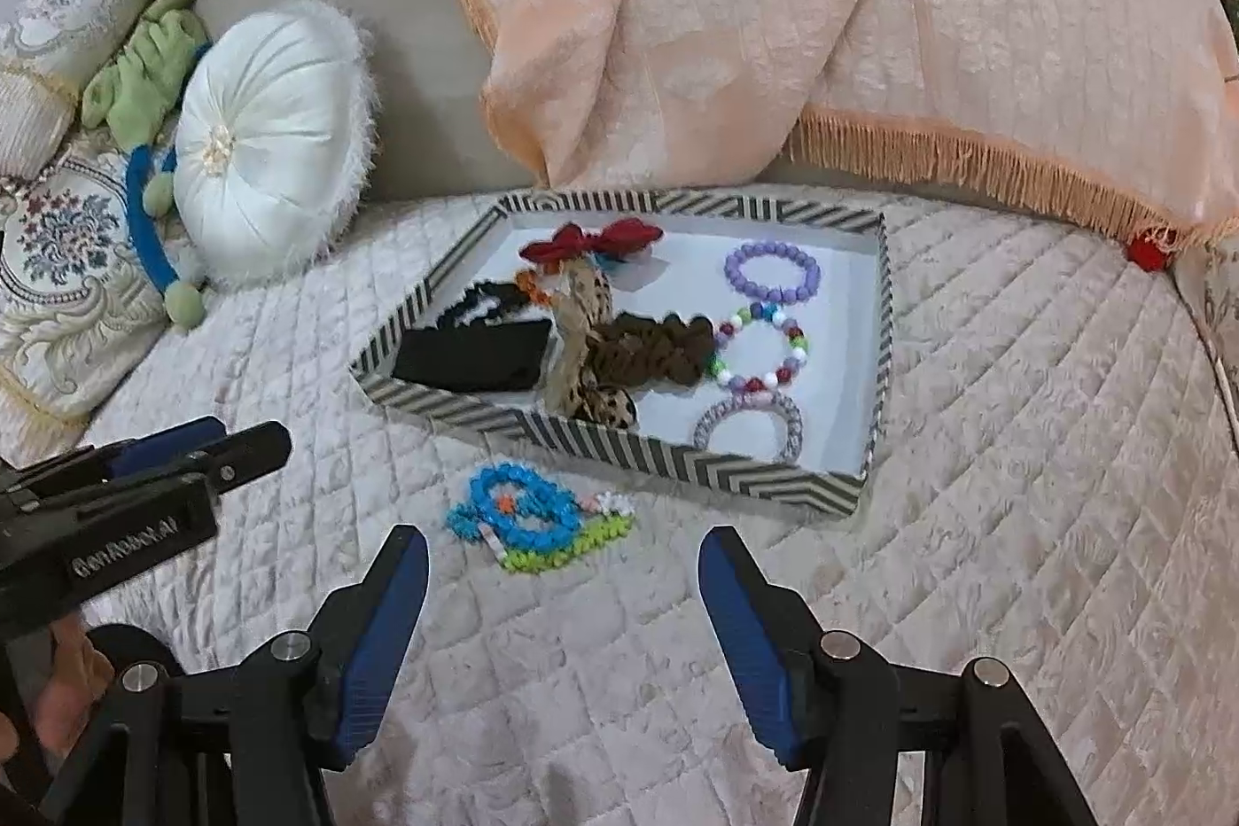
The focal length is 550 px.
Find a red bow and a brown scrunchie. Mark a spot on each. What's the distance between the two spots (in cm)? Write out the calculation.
Red bow: at (627, 235), depth ~ 38.5 cm
Brown scrunchie: at (631, 351), depth ~ 32.5 cm
Gap in the image plane ~ 9.1 cm
Depth gap = 38.5 - 32.5 = 6.0 cm
Total distance = sqrt(gap in the image plane**2 + depth gap**2) = sqrt(9.1**2 + 6.0**2) = 10.9 cm
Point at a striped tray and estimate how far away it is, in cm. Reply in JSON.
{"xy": [833, 491], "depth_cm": 21.9}
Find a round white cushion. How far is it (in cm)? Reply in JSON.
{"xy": [276, 111], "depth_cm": 50.3}
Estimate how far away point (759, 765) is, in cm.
16.8
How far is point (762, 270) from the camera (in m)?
0.363
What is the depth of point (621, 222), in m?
0.414
